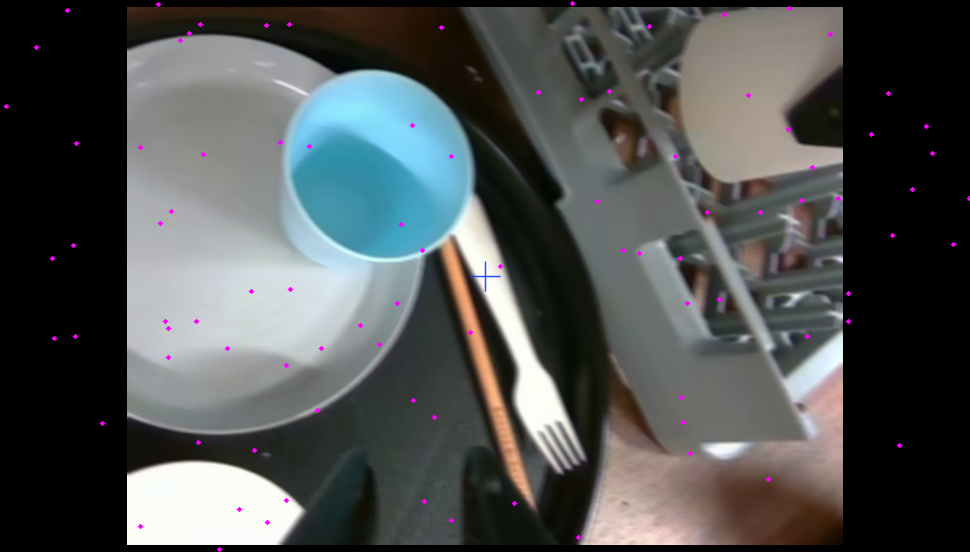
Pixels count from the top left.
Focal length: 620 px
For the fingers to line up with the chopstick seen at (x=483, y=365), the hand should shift three centimetres to the right.
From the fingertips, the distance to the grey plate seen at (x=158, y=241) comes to twenty-four centimetres.
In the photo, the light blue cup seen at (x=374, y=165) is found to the left of the gripper.
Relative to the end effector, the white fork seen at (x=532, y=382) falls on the right.
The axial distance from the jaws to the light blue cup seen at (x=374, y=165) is twenty-three centimetres.
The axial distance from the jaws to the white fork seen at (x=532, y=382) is twenty centimetres.
